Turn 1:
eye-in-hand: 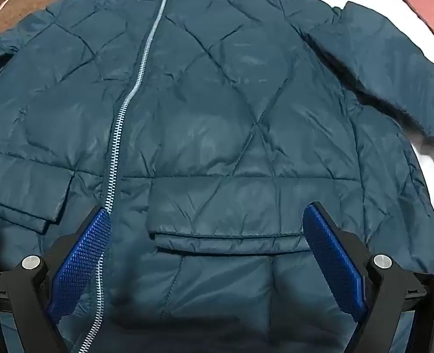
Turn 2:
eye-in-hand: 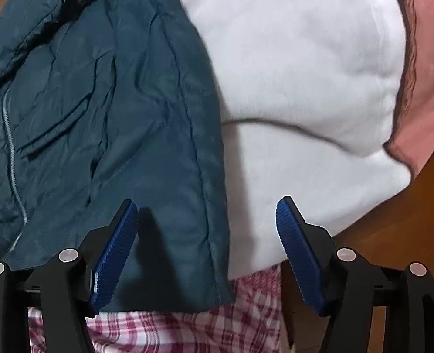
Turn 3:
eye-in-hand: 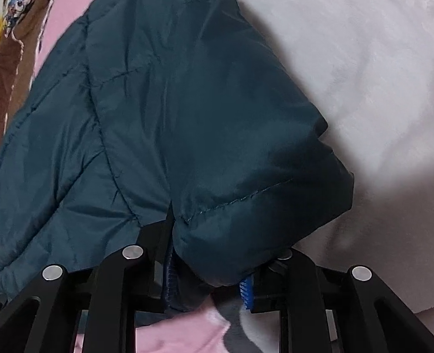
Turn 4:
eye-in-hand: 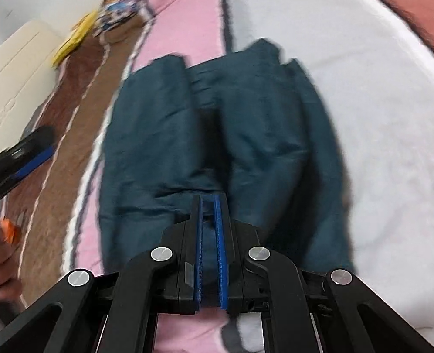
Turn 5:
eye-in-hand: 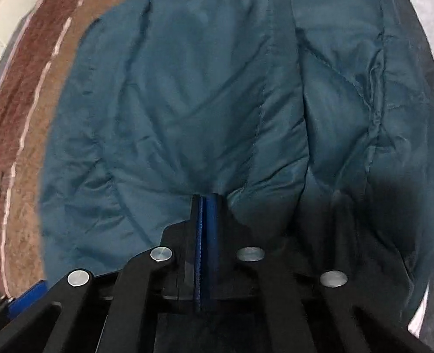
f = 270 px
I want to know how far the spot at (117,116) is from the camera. approximately 6.2 in
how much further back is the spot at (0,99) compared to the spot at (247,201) approximately 18.7 in
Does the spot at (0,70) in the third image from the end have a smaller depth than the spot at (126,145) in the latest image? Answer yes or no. no
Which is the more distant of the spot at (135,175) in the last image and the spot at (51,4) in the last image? the spot at (51,4) in the last image
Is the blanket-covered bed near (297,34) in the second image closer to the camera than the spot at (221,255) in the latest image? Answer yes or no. no
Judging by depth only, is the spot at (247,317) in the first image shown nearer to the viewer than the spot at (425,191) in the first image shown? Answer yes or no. yes
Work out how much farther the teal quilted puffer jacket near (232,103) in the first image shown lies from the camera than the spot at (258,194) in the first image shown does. approximately 1.2 in
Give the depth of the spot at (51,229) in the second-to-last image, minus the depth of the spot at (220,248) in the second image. 17.0 in
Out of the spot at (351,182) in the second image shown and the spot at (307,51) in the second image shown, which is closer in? the spot at (307,51) in the second image shown
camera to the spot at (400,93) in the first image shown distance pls approximately 8.5 in
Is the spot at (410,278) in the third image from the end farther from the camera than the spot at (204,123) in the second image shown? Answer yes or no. no
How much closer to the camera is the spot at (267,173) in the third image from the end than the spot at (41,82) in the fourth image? 49.2 in
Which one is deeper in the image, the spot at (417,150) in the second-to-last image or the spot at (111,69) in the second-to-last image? the spot at (111,69) in the second-to-last image
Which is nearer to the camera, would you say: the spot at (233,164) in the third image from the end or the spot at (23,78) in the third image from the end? the spot at (233,164) in the third image from the end
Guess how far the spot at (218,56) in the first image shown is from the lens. approximately 9.0 in
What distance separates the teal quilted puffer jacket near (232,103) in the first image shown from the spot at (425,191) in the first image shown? approximately 7.0 in
